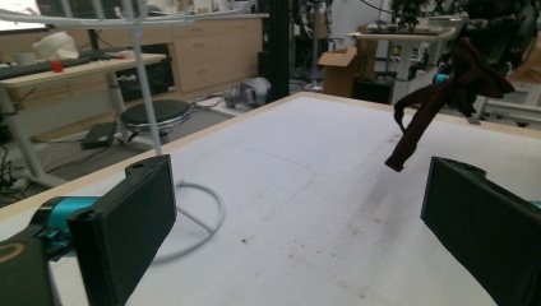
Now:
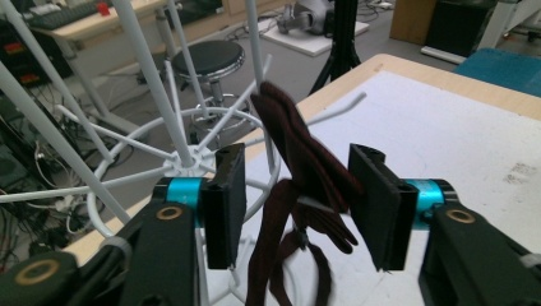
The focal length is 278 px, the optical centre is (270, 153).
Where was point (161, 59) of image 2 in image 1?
[110, 127]
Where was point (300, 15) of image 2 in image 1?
[244, 92]
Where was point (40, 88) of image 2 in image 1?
out of view
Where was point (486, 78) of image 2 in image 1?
hidden
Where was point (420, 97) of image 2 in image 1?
[329, 107]
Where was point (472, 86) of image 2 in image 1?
[368, 104]
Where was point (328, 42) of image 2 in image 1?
hidden
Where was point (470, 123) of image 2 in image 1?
[364, 117]
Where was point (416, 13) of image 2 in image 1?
[339, 90]
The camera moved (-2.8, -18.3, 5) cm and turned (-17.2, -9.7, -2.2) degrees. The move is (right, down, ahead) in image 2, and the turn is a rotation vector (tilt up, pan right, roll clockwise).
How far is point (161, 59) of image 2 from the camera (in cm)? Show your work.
Match in image 1: (110, 127)
Lens distortion: small
Without the rotation = (110, 127) rotated by (17.2, 9.7, 2.2) degrees = (161, 38)
Parallax in y = 38 − 59 = -21 px
Pixels from centre = 38 − 153 = -115 px
Depth = (focal length × move down − pixels from centre × move ahead) ÷ parallax = (278 × (-18.3) − (-115) × 5) ÷ (-21) = (-5087.4 − (-575)) ÷ (-21) = -4512.4 ÷ (-21) = 214.9 cm
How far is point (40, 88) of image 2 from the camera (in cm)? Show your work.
Match in image 1: out of view, so can't triangulate
Depth by eye ≈ 214.7 cm
